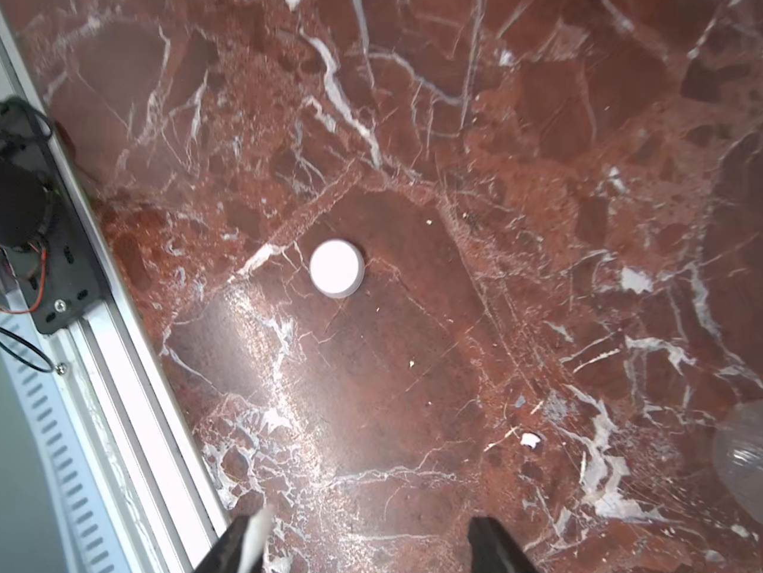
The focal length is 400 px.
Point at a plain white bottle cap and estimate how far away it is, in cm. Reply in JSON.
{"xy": [337, 261], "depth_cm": 29.6}
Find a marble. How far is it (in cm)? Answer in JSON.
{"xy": [618, 151], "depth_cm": 27.3}
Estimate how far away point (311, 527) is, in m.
0.298
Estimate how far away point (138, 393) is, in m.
0.331
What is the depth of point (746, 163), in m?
0.259
